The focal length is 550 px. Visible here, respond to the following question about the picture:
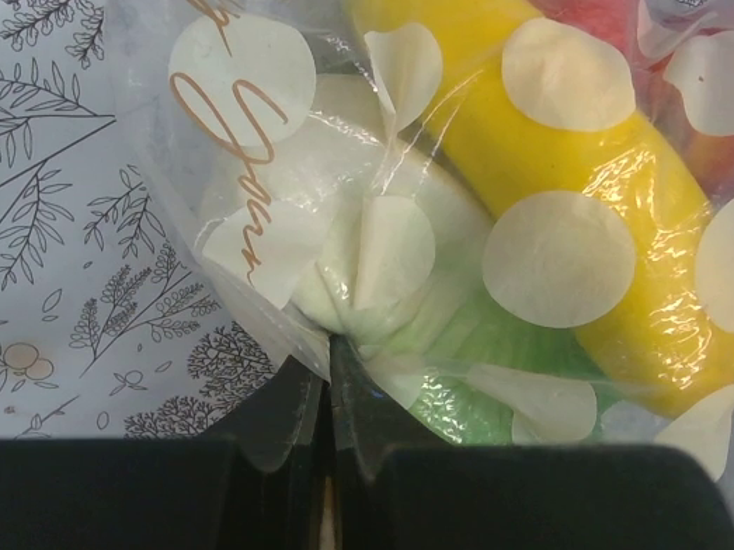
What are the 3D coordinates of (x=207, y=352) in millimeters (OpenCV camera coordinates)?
(-59, 29, 198)

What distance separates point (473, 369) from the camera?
13.2cm

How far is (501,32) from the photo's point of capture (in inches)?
4.61

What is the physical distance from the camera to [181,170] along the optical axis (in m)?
0.157

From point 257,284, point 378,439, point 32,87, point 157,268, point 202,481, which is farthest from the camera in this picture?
point 157,268

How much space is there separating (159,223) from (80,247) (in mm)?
25

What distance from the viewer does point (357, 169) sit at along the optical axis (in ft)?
0.413

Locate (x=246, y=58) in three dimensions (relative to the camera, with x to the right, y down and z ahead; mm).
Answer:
(-28, -50, 125)

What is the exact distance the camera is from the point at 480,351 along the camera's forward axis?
5.12 inches

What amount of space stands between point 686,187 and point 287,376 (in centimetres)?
8.9

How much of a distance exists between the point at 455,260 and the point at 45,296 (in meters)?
0.128

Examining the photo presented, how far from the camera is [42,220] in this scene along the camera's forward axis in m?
0.159

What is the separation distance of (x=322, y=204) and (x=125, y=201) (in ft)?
0.255

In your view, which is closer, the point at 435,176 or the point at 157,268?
the point at 435,176

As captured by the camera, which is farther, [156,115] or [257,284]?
[156,115]

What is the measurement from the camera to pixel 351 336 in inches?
5.11

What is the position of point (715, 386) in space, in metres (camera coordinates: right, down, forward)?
(0.073, 0.024, 0.120)

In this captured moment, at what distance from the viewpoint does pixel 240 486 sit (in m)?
0.035

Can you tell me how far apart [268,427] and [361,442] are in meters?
0.015

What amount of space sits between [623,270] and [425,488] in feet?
0.310

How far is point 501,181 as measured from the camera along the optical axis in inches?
4.61

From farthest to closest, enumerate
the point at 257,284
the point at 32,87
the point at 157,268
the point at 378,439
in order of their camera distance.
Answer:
the point at 157,268, the point at 32,87, the point at 257,284, the point at 378,439

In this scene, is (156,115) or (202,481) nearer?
(202,481)
